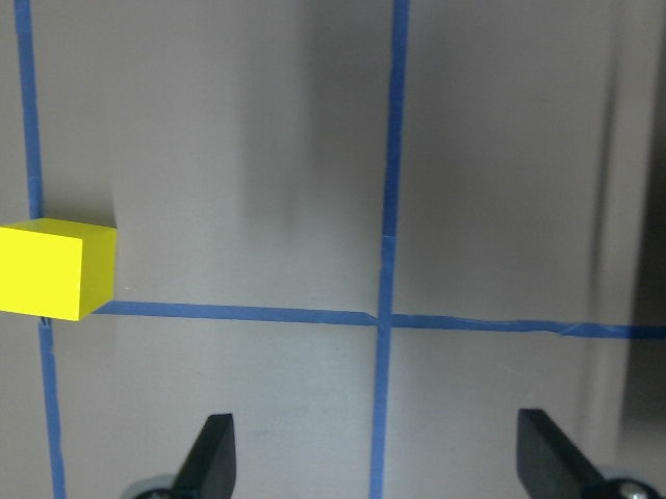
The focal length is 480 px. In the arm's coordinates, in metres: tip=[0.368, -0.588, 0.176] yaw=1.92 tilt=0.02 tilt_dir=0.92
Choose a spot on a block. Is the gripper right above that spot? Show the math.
Block: at (56, 262)
Spot straight below the gripper: (352, 298)
Offset right in the picture: about -0.176 m
Offset up in the picture: about 0.039 m
Picture right, in the arm's axes = (cos(yaw), sin(yaw)) = (cos(1.92), sin(1.92)) = (-0.342, 0.940)
Picture up, in the arm's axes = (-sin(yaw), cos(yaw)) = (-0.940, -0.342)
Move = offset right * picture right + offset up * picture up = -0.176 * (-0.342, 0.940) + 0.039 * (-0.940, -0.342) = (0.024, -0.179) m
New position = tip + move = (0.368, -0.588) + (0.024, -0.179) = (0.392, -0.767) m
Length of the move = sqrt(0.024^2 + (-0.179)^2) = 0.181 m
Lined up (within 0.02 m)? 0.181 >= 0.02, so no
